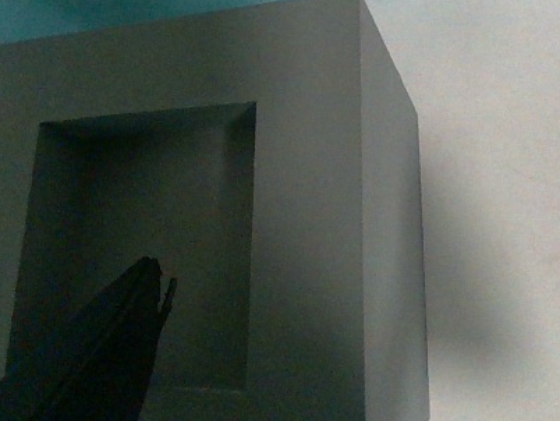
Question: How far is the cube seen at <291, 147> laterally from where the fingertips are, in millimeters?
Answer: left: 13mm

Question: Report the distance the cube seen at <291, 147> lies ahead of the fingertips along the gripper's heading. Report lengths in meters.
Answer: 0.008m

